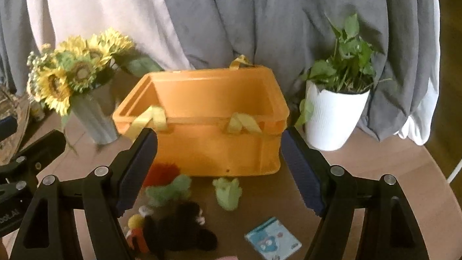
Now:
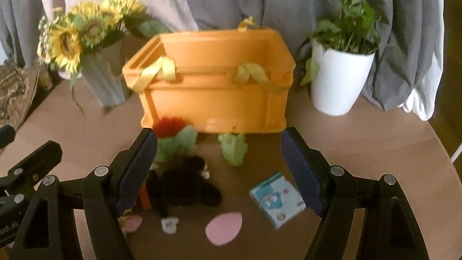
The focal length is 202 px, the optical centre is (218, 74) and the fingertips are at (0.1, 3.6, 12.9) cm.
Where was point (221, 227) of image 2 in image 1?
out of view
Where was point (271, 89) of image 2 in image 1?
[264, 137]
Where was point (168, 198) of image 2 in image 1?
[165, 243]
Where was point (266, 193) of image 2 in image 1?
[261, 237]
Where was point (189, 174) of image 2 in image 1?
[185, 219]
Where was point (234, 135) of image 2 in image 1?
[229, 181]
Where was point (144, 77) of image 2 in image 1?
[135, 125]
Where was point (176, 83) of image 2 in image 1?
[167, 133]
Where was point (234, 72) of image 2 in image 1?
[226, 124]
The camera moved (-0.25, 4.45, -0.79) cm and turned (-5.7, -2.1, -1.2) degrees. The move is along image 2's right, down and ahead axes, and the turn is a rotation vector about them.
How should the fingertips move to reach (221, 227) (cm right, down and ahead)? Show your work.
Same point in image 1: out of view, so can't triangulate
Estimated depth ~ 19.4 cm
Right of the camera ~ 0.4 cm
Down from the camera ~ 18.6 cm
Offset = (right, down, depth) - fingertips = (0.4, 18.6, 19.4) - (0.1, 3.6, 12.9) = (0.3, 15.0, 6.5) cm
Would closing now pinch that exact spot? no
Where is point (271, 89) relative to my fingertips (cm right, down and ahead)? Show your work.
Same point in image 1: (264, 137)
Lens distortion: too large to triangulate
Estimated depth ~ 30.3 cm
Right of the camera ~ 8.2 cm
Down from the camera ~ 2.3 cm
Offset = (right, down, depth) - fingertips = (8.2, 2.3, 30.3) - (0.1, 3.6, 12.9) = (8.1, -1.3, 17.4) cm
Would closing now pinch that exact spot? no
